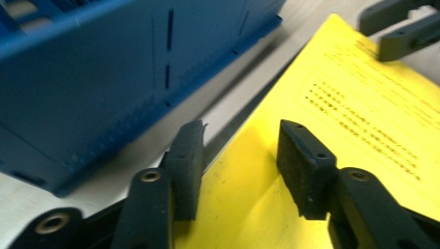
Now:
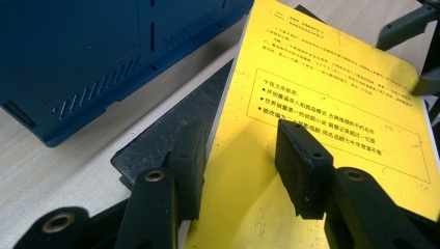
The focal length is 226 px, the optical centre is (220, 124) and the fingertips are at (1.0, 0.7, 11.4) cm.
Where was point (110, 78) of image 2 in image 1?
[123, 122]
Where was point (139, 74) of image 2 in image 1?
[153, 112]
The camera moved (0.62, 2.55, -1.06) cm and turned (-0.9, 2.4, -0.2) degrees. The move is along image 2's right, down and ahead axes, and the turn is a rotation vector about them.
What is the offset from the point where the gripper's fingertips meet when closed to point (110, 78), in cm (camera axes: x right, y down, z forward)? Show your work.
In image 1: (123, 122)
Lens distortion: small
With the camera's turn undone = (123, 122) rotated by (0.9, -2.4, 0.2) degrees = (112, 118)
Parallax in y = 118 - 78 = 40 px
Pixels from centre = 118 - 124 = -6 px
Depth = (focal length * move down - pixels from centre * move ahead) / parallax = (226 * 2.55 - (-6) * (-1.06)) / 40 = (576.3 - 6.36) / 40 = 569.94 / 40 = 14.2 cm
Right of the camera = (x - centre x) * depth / focal length = (110 - 220) * 14.2 / 226 = -6.9 cm
Down from the camera = (y - centre y) * depth / focal length = (78 - 124) * 14.2 / 226 = -2.9 cm
Offset = (right, down, depth) - fingertips = (-6.9, -2.9, 14.2) - (1.0, 0.7, 11.4) = (-7.9, -3.6, 2.8) cm
Between the fingers? no
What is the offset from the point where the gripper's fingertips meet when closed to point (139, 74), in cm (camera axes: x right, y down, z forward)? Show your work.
In image 1: (153, 112)
Lens distortion: small
With the camera's turn undone = (153, 112) rotated by (0.9, -2.4, 0.2) degrees = (143, 108)
Parallax in y = 108 - 74 = 34 px
Pixels from centre = 108 - 124 = -16 px
Depth = (focal length * move down - pixels from centre * move ahead) / parallax = (226 * 2.55 - (-16) * (-1.06)) / 34 = (576.3 - 16.96) / 34 = 559.34 / 34 = 16.5 cm
Right of the camera = (x - centre x) * depth / focal length = (139 - 220) * 16.5 / 226 = -5.9 cm
Down from the camera = (y - centre y) * depth / focal length = (74 - 124) * 16.5 / 226 = -3.7 cm
Offset = (right, down, depth) - fingertips = (-5.9, -3.7, 16.5) - (1.0, 0.7, 11.4) = (-6.9, -4.4, 5.1) cm
Between the fingers? no
